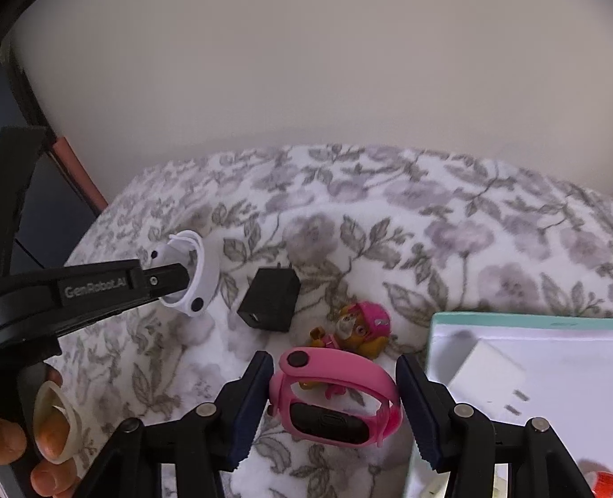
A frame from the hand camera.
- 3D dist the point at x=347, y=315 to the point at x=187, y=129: 23.7 inches
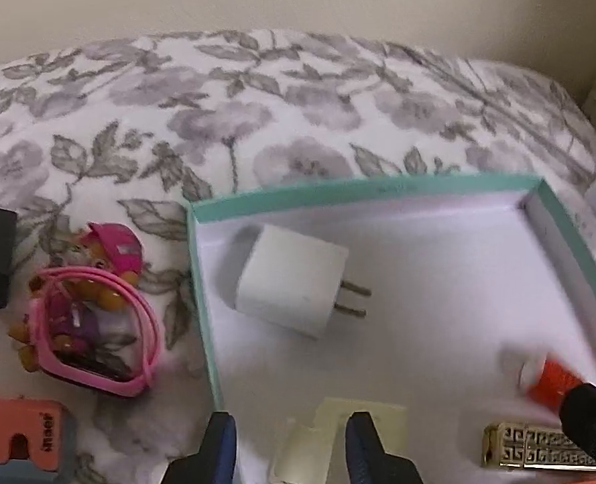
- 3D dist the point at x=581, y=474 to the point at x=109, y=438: 9.4 inches
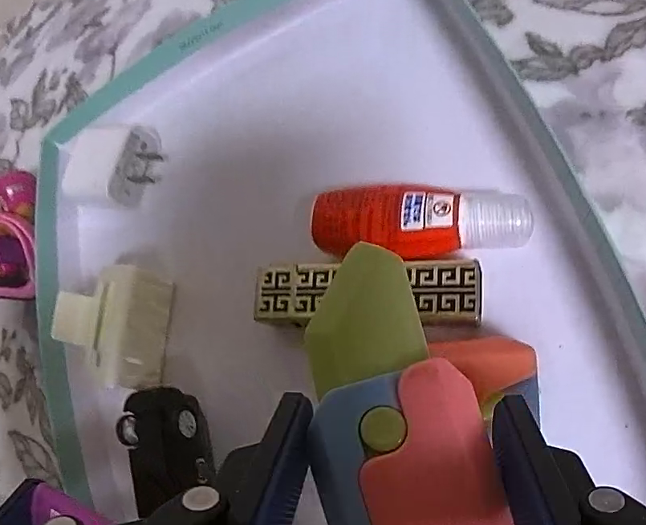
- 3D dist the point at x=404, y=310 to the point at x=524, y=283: 2.6 inches
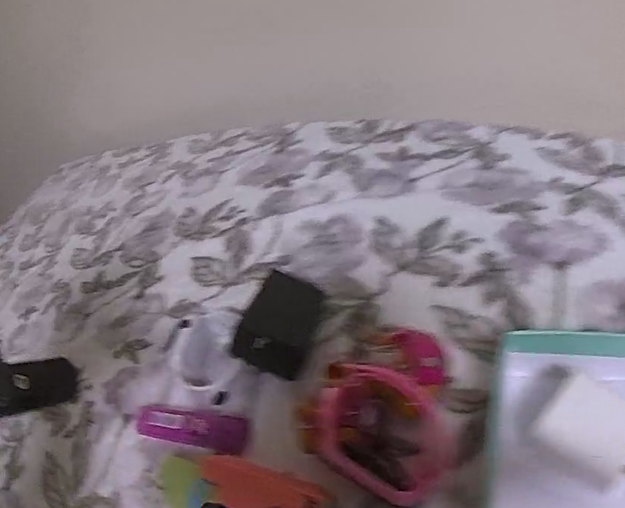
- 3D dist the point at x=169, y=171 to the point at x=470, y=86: 13.7 inches
